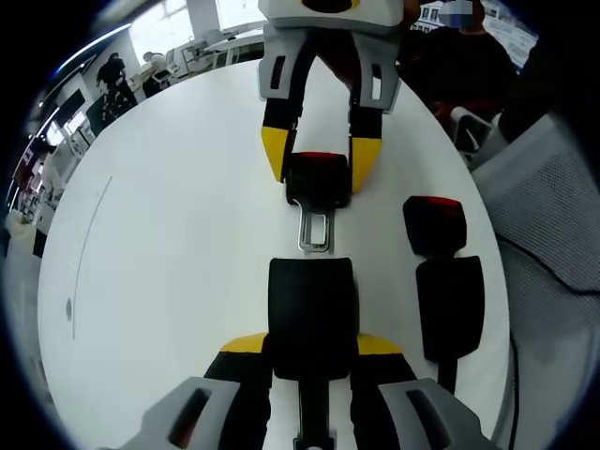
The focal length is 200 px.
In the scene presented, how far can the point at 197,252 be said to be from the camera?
6.02 inches

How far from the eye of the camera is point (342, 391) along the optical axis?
4.29 inches

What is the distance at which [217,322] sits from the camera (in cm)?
13.0

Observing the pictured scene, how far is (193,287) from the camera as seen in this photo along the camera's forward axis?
0.463 ft

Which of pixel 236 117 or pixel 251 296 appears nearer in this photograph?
pixel 251 296

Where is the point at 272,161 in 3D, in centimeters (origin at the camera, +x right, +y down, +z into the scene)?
(-2.8, -6.0, 14.5)

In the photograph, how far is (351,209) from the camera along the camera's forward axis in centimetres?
16.5

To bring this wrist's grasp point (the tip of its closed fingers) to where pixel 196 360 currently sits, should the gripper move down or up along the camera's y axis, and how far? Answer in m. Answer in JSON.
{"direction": "down", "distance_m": 0.038}

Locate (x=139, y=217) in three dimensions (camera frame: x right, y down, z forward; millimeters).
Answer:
(-201, -26, 171)

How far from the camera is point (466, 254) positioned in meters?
0.145

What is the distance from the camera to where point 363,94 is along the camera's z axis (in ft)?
0.345

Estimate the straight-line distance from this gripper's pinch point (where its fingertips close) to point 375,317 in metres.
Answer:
0.048

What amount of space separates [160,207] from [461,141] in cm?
86.6

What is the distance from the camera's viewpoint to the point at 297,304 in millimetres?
102

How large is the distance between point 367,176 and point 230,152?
0.501 ft

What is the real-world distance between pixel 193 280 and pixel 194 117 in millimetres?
276

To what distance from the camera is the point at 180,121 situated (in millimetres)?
248

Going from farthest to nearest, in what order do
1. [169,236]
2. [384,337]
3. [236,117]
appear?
1. [236,117]
2. [169,236]
3. [384,337]

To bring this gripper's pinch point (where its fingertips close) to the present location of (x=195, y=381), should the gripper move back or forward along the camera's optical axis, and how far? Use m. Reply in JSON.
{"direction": "back", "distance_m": 0.066}

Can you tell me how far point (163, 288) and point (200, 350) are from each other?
6.5 centimetres

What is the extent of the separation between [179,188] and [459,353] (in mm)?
304

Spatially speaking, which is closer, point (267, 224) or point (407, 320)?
point (407, 320)

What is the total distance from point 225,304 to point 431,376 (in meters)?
0.174

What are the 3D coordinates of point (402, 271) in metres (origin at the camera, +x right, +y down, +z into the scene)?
(0.074, 0.026, 0.142)

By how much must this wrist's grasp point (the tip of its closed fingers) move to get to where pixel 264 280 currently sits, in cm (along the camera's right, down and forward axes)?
(-3.6, -2.7, 2.7)

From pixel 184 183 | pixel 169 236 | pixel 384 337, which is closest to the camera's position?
pixel 384 337

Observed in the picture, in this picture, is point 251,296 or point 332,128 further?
point 332,128
